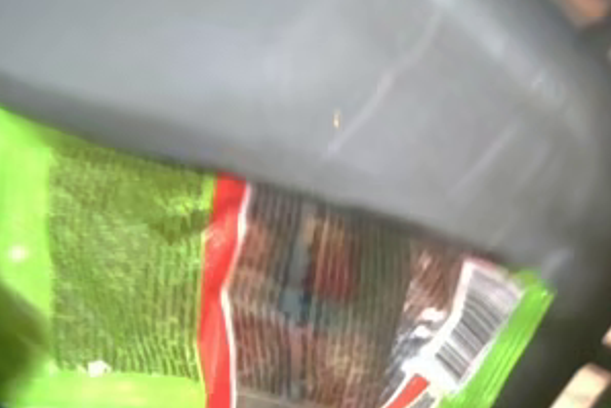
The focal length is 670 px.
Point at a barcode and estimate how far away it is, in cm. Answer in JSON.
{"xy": [489, 296], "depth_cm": 17.4}
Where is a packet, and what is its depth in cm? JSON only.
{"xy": [201, 314], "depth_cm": 16.9}
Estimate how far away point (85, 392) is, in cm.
17.0
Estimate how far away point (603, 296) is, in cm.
20.7
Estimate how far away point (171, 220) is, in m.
0.170
